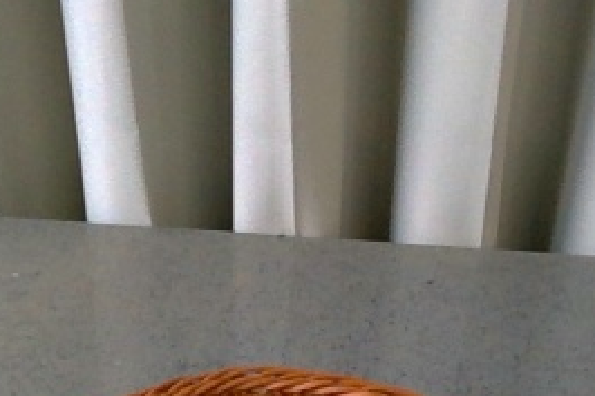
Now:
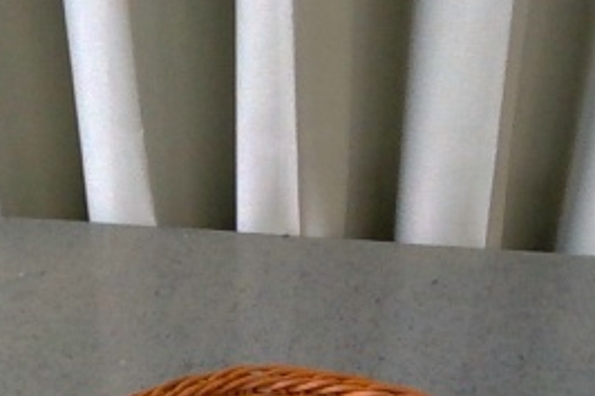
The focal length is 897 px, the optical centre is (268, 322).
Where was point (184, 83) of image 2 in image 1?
[179, 83]
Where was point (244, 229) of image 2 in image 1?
[240, 229]
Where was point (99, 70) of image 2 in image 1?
[94, 70]
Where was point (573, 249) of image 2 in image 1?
[569, 249]
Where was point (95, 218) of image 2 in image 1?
[91, 218]
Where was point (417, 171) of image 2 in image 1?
[412, 171]
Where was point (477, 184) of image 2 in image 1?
[473, 184]
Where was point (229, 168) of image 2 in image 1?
[224, 169]
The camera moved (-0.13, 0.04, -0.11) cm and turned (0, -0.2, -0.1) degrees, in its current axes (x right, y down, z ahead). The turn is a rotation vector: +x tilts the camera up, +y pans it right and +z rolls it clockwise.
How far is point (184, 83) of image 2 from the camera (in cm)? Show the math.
Match in image 1: (179, 83)
Lens distortion: small
Corrected for the turn = (179, 83) rotated by (0, 0.2, 0.1) degrees = (183, 83)
Disparity in x = 183 - 184 = -1 px, too small to triangulate
Estimated depth ≈ 66.6 cm
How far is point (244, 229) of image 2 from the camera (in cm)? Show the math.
Match in image 1: (240, 229)
Lens distortion: small
Corrected for the turn = (240, 229) rotated by (0, 0.2, 0.1) degrees = (243, 229)
Disparity in x = 243 - 244 = -1 px, too small to triangulate
Estimated depth ≈ 72.0 cm
